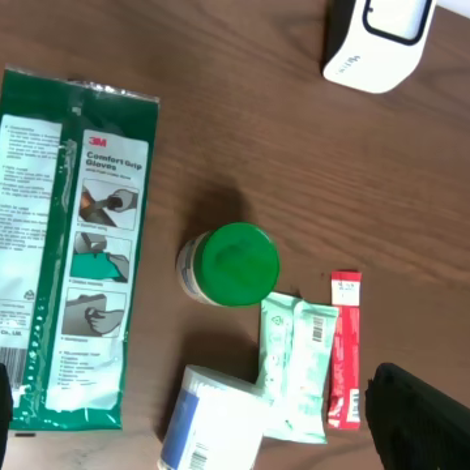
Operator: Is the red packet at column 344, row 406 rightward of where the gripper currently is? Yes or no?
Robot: yes
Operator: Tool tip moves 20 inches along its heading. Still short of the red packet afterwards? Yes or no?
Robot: no
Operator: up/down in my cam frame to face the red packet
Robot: down
